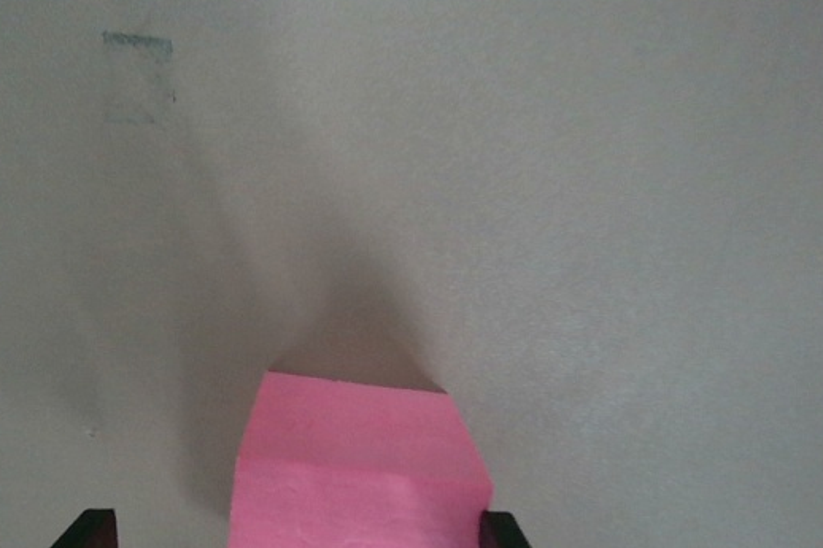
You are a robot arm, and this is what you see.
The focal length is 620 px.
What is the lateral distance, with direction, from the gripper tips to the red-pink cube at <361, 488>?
0.6 inches right

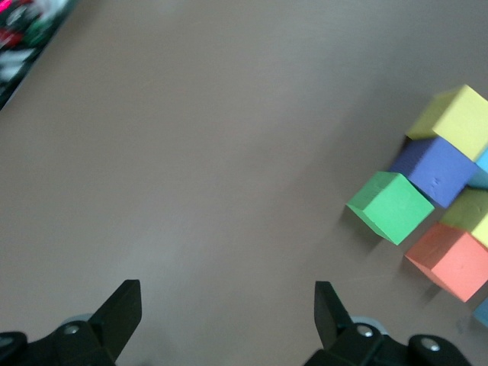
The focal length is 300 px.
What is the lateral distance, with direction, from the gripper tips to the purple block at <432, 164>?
8.9 inches right

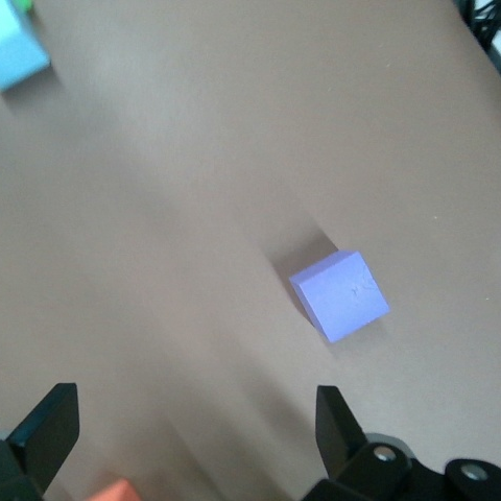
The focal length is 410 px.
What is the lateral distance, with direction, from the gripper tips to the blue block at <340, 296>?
4.5 inches right

